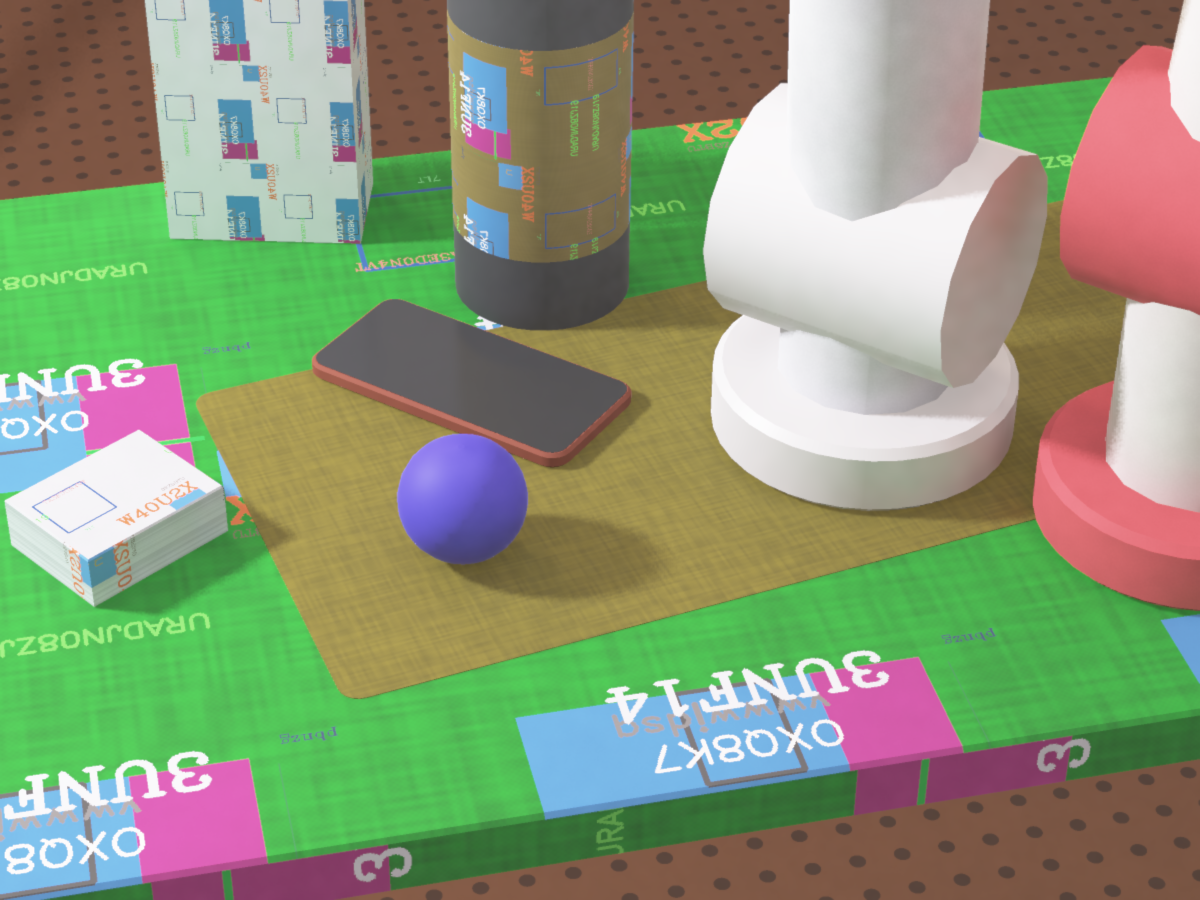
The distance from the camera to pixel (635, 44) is 3.52 metres.
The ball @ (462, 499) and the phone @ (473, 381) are 0.14 metres apart.
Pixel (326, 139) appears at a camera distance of 1.34 metres.
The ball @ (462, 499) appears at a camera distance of 1.13 metres.
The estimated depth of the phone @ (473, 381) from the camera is 1.27 metres.
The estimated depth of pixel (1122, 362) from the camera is 1.14 metres.
